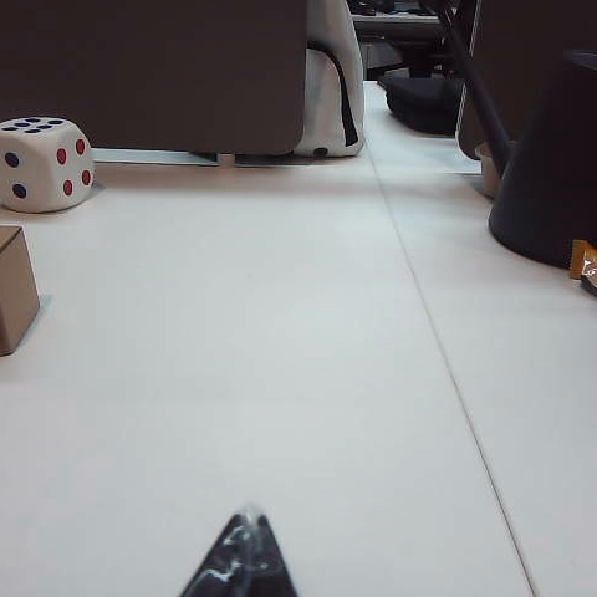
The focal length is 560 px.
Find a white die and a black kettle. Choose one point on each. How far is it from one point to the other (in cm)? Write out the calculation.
White die: at (36, 156), depth: about 55.8 cm
Black kettle: at (581, 171), depth: about 49.0 cm
Gap across the image: about 50.2 cm
Depth gap = 55.8 - 49.0 = 6.8 cm
Distance = sqrt(gap across the image^2 + depth gap^2) = sqrt(50.2^2 + 6.8^2) = 50.7 cm
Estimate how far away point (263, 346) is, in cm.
39.7
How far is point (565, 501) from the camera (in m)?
0.288
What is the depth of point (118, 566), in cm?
24.8
